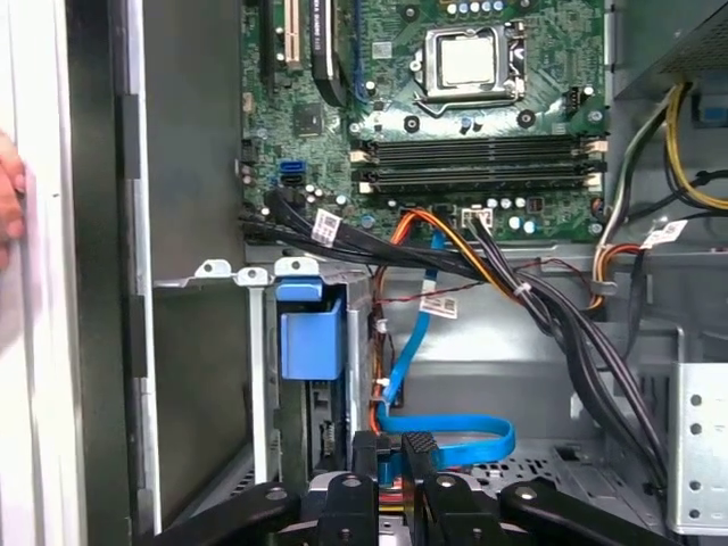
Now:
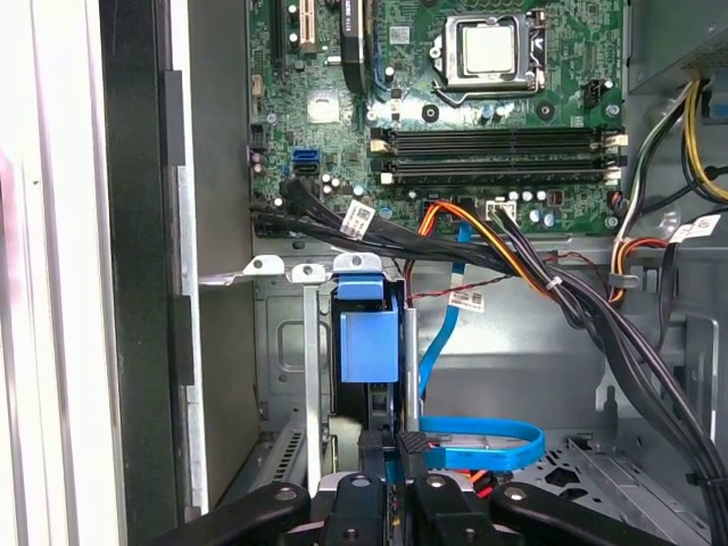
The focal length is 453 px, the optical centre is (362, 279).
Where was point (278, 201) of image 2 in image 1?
[265, 211]
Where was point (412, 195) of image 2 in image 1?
[391, 203]
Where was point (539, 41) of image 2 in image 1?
[519, 51]
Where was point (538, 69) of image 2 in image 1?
[518, 78]
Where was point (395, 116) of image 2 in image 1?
[377, 128]
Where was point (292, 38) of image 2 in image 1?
[279, 57]
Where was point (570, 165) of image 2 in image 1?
[549, 172]
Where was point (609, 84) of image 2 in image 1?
[589, 91]
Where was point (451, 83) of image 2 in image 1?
[430, 95]
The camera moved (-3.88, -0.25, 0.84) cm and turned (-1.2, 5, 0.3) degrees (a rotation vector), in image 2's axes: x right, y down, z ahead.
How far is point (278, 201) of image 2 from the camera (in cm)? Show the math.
Match in image 1: (265, 211)
Lens distortion: small
Without the rotation = (265, 211) rotated by (1.2, -5, -0.3) degrees = (222, 200)
Shift in x = 222 - 278 = -56 px
Pixels from centre = 222 - 362 = -140 px
Depth = (focal length × move right - pixels from centre × move ahead) / shift = (453 × (-3.88) - (-140) × 0.84) / (-56) = (-1757.64 - (-117.6)) / (-56) = -1640.04 / (-56) = 29.3 cm
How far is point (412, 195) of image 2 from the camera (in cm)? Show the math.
Match in image 1: (391, 203)
Lens distortion: small
Without the rotation = (391, 203) rotated by (1.2, -5, -0.3) degrees = (351, 193)
Shift in x = 351 - 412 = -61 px
Pixels from centre = 351 - 362 = -11 px
Depth = (focal length × move right - pixels from centre × move ahead) / shift = (453 × (-3.88) - (-11) × 0.84) / (-61) = (-1757.64 - (-9.24)) / (-61) = -1748.4 / (-61) = 28.7 cm
